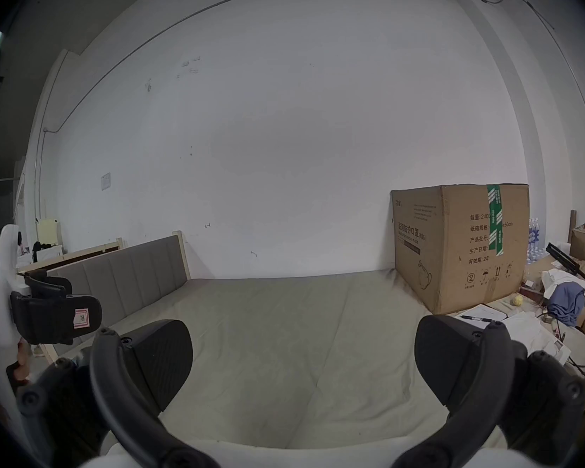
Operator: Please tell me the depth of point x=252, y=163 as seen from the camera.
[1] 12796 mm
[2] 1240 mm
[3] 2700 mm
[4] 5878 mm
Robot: 2
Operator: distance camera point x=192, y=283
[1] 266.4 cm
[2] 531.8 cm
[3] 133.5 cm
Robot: 3
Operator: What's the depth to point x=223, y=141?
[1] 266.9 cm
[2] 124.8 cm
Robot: 2
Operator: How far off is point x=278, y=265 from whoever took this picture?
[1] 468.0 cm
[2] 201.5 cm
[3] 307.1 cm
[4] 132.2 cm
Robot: 4
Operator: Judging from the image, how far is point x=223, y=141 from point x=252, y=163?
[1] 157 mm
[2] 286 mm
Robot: 2
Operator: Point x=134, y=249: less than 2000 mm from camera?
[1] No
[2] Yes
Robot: 2
